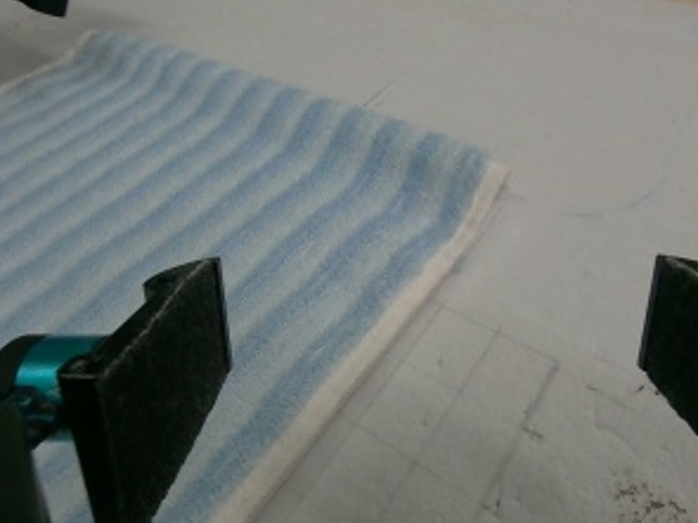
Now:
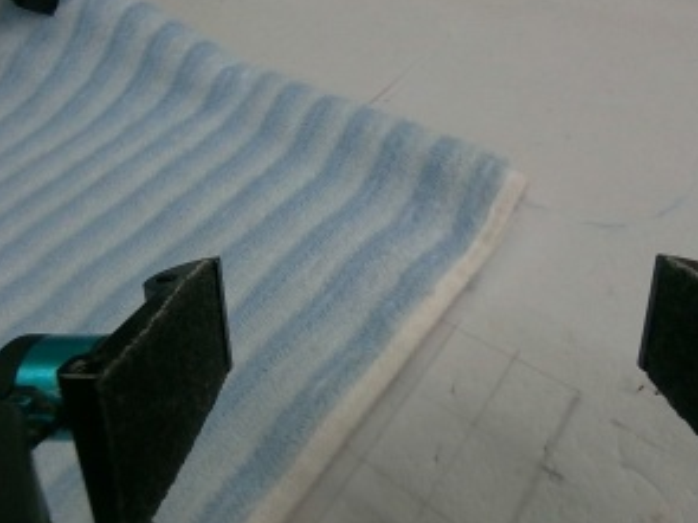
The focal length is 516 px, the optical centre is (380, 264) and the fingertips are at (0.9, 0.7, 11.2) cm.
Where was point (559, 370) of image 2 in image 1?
[539, 343]
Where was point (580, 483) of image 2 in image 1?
[559, 442]
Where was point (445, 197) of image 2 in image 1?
[432, 188]
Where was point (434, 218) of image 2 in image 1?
[422, 207]
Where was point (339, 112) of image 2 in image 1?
[333, 112]
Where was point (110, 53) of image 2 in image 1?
[117, 67]
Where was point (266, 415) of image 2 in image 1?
[266, 381]
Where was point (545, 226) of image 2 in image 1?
[525, 214]
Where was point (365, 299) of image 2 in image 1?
[358, 278]
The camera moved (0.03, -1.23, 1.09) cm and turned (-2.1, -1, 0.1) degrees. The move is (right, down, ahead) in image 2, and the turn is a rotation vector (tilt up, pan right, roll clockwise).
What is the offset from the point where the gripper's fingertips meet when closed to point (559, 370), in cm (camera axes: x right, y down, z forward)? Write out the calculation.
Match in image 1: (539, 343)
Lens distortion: small
Without the rotation = (539, 343) rotated by (2.1, 1, -0.1) degrees = (548, 324)
Parallax in y = 324 - 370 = -46 px
Pixels from centre = 324 - 264 = 60 px
Depth = (focal length * move down - pixels from centre * move ahead) / parallax = (516 * (-1.23) - 60 * 1.09) / (-46) = (-634.68 - 65.4) / (-46) = -700.08 / (-46) = 15.2 cm
Right of the camera = (x - centre x) * depth / focal length = (559 - 380) * 15.2 / 516 = 5.3 cm
Down from the camera = (y - centre y) * depth / focal length = (370 - 264) * 15.2 / 516 = 3.1 cm
Offset = (right, down, depth) - fingertips = (5.3, 3.1, 15.2) - (0.9, 0.7, 11.2) = (4.4, 2.4, 4.0) cm
Between the fingers? no
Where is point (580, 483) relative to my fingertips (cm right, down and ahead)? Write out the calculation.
Match in image 1: (559, 442)
Lens distortion: small
Without the rotation = (559, 442) rotated by (2.1, 1, -0.1) degrees = (567, 422)
Parallax in y = 422 - 483 = -61 px
Pixels from centre = 422 - 264 = 158 px
Depth = (focal length * move down - pixels from centre * move ahead) / parallax = (516 * (-1.23) - 158 * 1.09) / (-61) = (-634.68 - 172.22) / (-61) = -806.9 / (-61) = 13.2 cm
Right of the camera = (x - centre x) * depth / focal length = (580 - 380) * 13.2 / 516 = 5.1 cm
Down from the camera = (y - centre y) * depth / focal length = (483 - 264) * 13.2 / 516 = 5.6 cm
Offset = (right, down, depth) - fingertips = (5.1, 5.6, 13.2) - (0.9, 0.7, 11.2) = (4.2, 4.9, 2.0) cm
Between the fingers? no
